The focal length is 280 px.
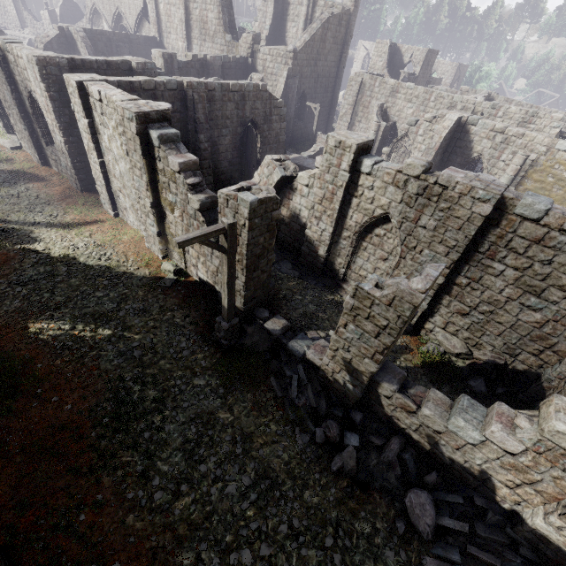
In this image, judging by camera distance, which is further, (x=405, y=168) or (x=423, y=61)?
(x=423, y=61)

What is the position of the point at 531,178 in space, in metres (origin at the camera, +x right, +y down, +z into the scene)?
(15.76, -6.66, 17.98)

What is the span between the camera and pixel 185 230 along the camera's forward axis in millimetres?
10914

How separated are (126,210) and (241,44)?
23811 mm

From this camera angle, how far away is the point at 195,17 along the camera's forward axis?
96.2ft

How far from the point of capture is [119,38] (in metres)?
30.3

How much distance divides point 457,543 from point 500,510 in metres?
1.25

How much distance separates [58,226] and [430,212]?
16.4 metres

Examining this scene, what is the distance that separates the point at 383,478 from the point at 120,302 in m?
10.2

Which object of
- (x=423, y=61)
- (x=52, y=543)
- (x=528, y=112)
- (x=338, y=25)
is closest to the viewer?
(x=52, y=543)

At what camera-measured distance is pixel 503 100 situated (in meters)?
27.0

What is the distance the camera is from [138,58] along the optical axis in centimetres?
1628

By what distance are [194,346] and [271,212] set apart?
5.16 meters

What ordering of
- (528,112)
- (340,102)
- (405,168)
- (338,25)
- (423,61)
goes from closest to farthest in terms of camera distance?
(405,168), (528,112), (338,25), (423,61), (340,102)

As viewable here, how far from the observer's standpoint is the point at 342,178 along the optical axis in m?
10.7

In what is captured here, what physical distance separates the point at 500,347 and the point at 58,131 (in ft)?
72.5

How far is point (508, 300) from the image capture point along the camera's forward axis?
9.06m

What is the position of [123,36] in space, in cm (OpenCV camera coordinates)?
(-1720, -2653, 3048)

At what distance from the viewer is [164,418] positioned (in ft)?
25.1

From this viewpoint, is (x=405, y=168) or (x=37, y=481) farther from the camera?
(x=405, y=168)

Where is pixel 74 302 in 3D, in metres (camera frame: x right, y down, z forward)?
(-7.53, 0.72, 10.23)

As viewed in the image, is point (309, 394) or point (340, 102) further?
point (340, 102)

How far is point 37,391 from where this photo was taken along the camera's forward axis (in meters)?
7.70
